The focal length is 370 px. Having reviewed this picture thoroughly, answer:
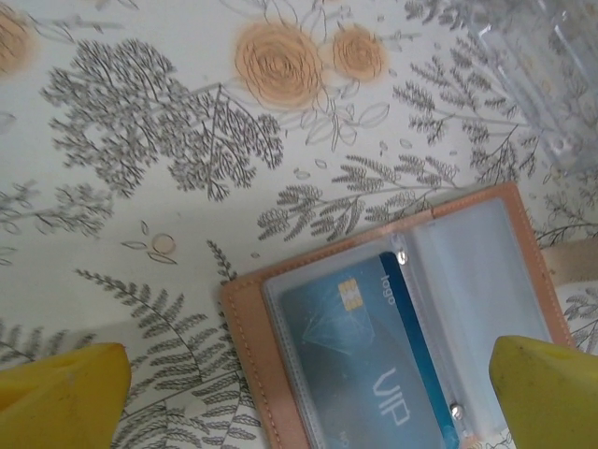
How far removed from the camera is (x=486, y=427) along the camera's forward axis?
15.6 centimetres

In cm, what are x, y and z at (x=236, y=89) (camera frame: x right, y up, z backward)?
(-2.7, 5.6, -14.9)

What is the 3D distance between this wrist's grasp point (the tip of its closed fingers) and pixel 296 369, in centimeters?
4.7

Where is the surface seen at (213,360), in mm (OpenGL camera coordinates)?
(-32, -48, -130)

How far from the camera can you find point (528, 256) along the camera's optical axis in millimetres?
184

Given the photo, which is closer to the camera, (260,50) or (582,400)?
(582,400)

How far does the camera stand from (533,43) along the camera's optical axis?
226 mm

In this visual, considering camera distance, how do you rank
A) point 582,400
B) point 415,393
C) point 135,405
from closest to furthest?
1. point 582,400
2. point 135,405
3. point 415,393

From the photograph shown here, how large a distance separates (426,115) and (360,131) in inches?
1.64

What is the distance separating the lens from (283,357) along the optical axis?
136mm

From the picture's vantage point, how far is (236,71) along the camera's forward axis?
0.151 meters

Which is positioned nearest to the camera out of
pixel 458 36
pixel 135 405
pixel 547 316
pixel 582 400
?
pixel 582 400

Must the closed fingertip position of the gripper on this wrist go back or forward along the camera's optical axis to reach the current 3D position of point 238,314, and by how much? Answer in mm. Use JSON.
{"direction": "forward", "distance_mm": 40}

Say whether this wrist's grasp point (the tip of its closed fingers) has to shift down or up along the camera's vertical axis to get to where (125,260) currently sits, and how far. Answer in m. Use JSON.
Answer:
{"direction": "up", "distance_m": 0.022}

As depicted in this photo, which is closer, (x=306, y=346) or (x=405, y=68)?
(x=306, y=346)

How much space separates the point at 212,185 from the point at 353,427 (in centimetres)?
10.6

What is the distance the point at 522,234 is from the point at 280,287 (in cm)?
13.1

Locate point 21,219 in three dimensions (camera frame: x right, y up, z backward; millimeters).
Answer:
(-90, 2, -116)

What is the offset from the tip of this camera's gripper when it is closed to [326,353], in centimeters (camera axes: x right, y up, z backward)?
(0.7, -1.4, -4.4)

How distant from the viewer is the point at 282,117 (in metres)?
0.155

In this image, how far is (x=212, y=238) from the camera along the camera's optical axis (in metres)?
0.136

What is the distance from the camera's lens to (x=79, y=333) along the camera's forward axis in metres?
0.116

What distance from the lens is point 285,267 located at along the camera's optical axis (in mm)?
140

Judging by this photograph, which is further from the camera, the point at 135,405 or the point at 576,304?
the point at 576,304

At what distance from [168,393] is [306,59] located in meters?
0.146

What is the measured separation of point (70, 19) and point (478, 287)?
0.198 metres

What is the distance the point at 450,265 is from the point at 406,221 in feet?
0.091
